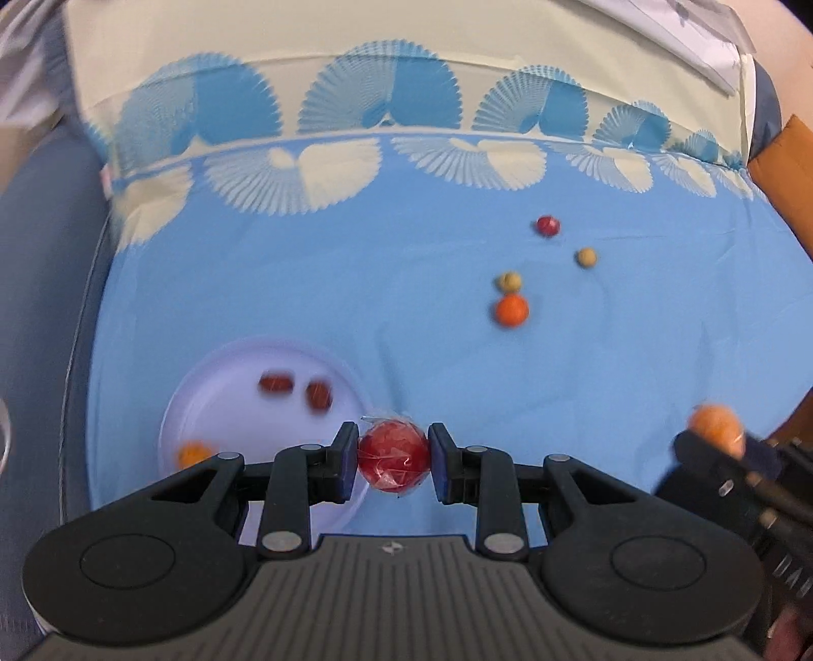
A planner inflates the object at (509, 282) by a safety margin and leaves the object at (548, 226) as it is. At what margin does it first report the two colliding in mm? 110 mm
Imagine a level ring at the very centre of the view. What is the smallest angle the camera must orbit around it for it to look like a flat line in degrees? 59 deg
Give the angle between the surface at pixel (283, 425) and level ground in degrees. 2 deg
